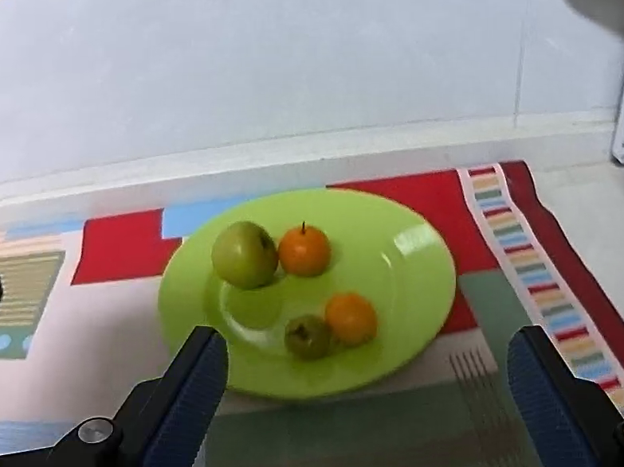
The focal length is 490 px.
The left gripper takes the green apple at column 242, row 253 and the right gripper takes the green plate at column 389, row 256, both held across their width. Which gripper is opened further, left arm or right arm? right arm
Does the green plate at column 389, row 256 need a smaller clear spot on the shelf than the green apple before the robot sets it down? no
